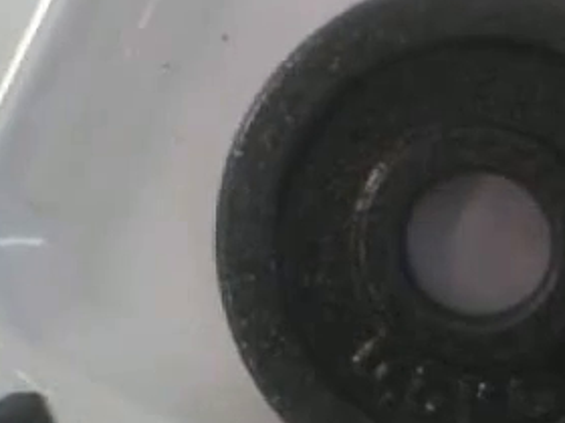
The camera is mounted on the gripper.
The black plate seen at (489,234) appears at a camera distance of 17 cm.
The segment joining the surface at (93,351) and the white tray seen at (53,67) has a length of 5 cm.
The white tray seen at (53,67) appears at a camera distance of 19 cm.
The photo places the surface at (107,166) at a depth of 19 cm.
